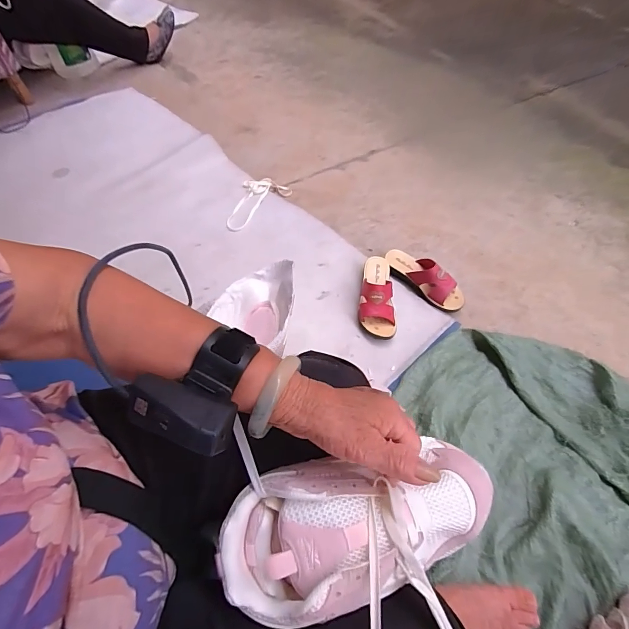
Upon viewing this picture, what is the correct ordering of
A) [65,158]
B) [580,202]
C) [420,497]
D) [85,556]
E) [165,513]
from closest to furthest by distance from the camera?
[85,556]
[420,497]
[165,513]
[580,202]
[65,158]

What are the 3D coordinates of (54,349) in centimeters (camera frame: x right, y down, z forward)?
(-19.0, 2.5, 27.2)

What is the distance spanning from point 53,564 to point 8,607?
3.0 cm

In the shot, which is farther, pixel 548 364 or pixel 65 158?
pixel 65 158

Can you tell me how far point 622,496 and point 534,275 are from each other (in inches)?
20.92

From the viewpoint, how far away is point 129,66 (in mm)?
1582

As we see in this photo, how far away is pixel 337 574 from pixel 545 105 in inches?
73.57

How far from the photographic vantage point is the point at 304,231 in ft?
3.542

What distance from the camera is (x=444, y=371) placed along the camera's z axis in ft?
2.677

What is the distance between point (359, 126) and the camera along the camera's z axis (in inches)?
54.79

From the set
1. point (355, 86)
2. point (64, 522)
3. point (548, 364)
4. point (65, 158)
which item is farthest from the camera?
point (355, 86)

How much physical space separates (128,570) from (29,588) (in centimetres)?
9.3

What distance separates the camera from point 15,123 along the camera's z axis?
1.337 meters

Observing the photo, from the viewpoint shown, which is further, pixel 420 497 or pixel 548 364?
pixel 548 364

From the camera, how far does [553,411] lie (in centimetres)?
79.5

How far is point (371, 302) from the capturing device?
861mm

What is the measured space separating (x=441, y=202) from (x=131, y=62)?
144.5 centimetres

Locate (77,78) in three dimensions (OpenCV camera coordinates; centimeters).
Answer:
(-95.4, -95.2, 150.2)

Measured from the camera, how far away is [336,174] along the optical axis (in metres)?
1.228

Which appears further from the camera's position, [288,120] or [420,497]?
[288,120]

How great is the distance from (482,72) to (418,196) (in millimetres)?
1000

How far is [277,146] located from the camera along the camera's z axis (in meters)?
1.303

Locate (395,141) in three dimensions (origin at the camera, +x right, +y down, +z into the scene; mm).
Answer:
(294, -627, 1349)
